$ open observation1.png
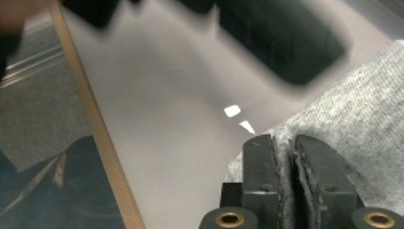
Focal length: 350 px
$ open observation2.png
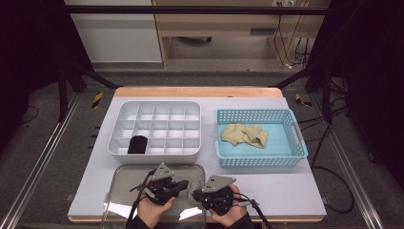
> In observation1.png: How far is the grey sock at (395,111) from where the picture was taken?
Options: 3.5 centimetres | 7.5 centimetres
7.5 centimetres
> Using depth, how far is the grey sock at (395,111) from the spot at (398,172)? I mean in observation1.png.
1.5 centimetres
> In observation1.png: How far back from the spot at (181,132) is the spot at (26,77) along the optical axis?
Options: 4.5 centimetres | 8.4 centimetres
4.5 centimetres
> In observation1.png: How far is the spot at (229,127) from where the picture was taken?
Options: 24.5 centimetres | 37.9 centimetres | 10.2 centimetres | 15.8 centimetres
15.8 centimetres
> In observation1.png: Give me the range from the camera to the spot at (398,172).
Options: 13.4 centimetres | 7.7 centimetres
7.7 centimetres
